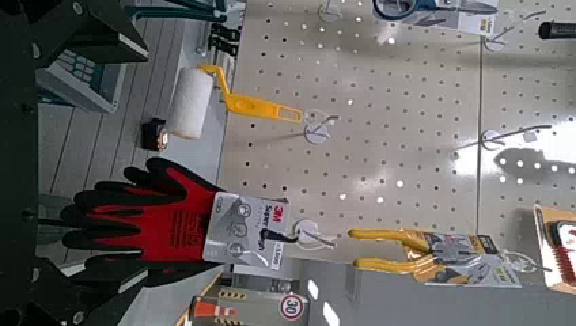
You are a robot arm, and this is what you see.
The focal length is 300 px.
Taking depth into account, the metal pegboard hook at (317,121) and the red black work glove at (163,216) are 252 millimetres apart.
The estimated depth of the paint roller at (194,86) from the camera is 342 millimetres.
